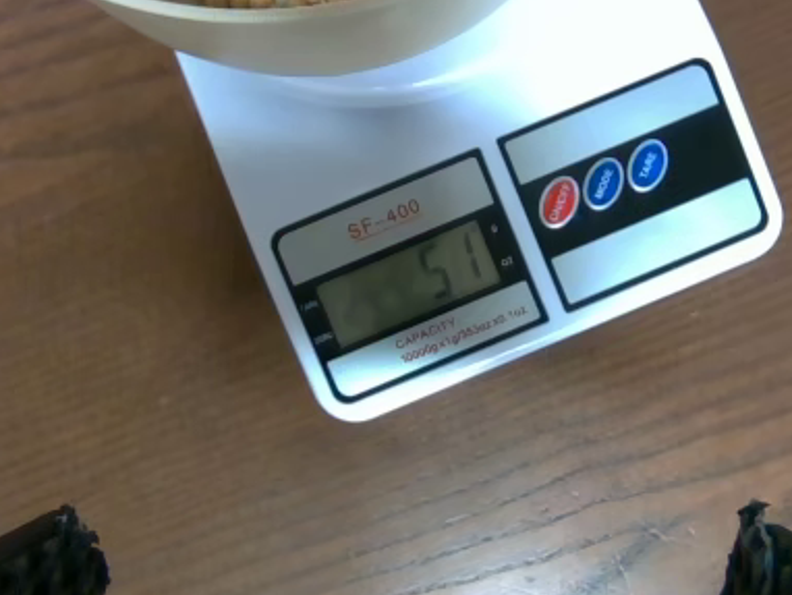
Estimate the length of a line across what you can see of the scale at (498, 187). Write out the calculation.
Actual size ~ 15.0 cm
Opposite edges: (251, 246), (723, 57)
Apparent size = sqrt((723 - 251)**2 + (246 - 57)**2) = 508 px
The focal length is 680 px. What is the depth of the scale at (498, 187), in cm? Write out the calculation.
Distance from the camera = focal length * actual size / apparent size = 680 * 15.0 / 508 = 20.1 cm
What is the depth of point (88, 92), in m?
0.226
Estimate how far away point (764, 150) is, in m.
0.217
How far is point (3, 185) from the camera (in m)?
0.224
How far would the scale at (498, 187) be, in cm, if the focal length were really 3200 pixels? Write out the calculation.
Distance from the camera = focal length * actual size / apparent size = 3200 * 15.0 / 508 = 94.5 cm
